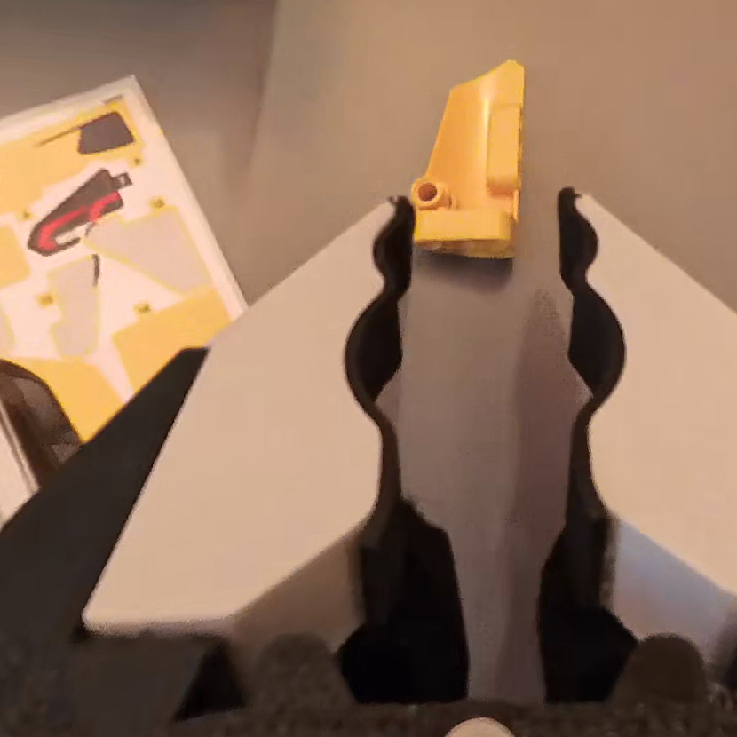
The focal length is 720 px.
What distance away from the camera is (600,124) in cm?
17.4

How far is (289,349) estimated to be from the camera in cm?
9.7

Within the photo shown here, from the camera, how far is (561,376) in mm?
166

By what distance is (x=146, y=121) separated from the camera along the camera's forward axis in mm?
177

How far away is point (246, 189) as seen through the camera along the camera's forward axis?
0.571 ft

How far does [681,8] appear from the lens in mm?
177
